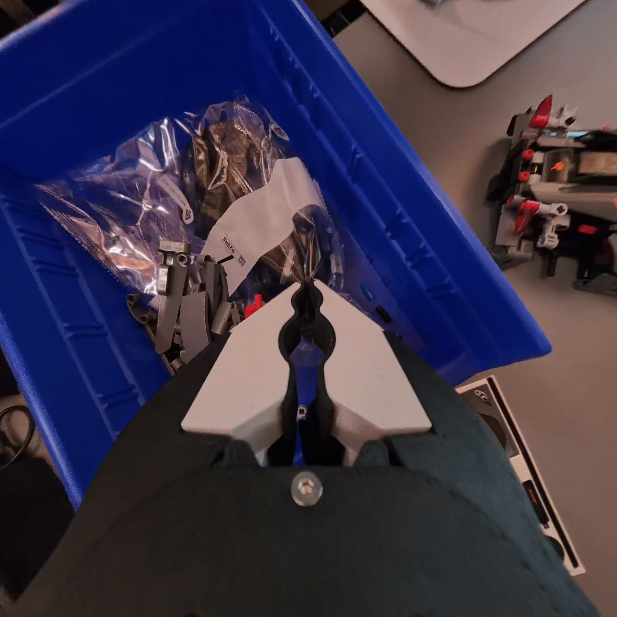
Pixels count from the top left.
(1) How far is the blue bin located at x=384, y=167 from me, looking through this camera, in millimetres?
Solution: Its depth is about 139 millimetres.
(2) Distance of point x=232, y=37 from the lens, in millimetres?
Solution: The camera is 187 millimetres from point x=232, y=37.
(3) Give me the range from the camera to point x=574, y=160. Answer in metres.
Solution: Somewhere near 0.168 metres.
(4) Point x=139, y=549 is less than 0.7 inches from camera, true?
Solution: No
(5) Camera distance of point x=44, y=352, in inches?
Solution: I'd estimate 5.3 inches.
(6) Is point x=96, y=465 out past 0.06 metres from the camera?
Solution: Yes
